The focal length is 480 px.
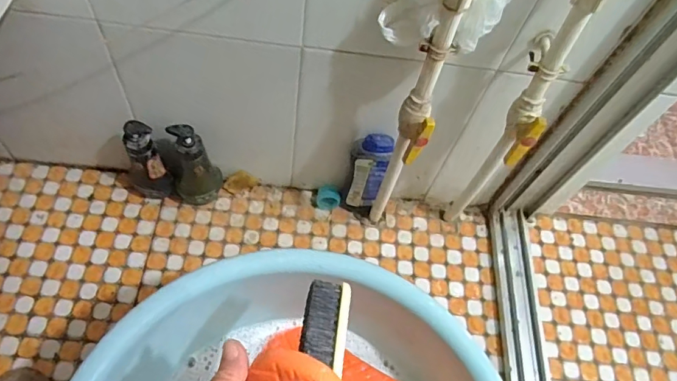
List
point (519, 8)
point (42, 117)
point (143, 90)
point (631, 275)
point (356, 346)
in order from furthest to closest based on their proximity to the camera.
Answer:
point (631, 275) → point (42, 117) → point (143, 90) → point (356, 346) → point (519, 8)

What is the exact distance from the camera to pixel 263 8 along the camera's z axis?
21.51 inches

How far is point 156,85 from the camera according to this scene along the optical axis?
0.677m

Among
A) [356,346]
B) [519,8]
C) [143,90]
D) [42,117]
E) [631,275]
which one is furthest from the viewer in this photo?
[631,275]

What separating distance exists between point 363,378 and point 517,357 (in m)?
0.322

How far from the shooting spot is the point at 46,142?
0.837 meters

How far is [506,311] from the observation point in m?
0.798

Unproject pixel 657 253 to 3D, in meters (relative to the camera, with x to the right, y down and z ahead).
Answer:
(0.592, 0.117, 0.905)

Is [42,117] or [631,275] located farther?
[631,275]

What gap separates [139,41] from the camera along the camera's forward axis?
595 mm

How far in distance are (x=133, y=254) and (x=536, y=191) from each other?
2.272 ft

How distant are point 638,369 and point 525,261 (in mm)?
242

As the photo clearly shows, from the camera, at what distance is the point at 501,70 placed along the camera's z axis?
1.982 ft

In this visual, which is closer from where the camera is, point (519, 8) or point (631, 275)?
point (519, 8)

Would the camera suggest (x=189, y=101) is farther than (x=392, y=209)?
No

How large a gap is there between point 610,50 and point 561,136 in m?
0.149

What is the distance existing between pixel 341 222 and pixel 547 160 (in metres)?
0.354

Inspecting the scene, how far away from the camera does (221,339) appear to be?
0.586m

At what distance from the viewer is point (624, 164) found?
3.100 ft

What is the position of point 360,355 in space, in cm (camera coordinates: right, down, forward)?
(2.8, 20.7, 59.9)

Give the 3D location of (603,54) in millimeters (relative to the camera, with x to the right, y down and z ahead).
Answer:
(311, -160, 575)

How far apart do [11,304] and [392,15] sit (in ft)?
2.356

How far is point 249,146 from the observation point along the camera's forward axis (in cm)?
80.2
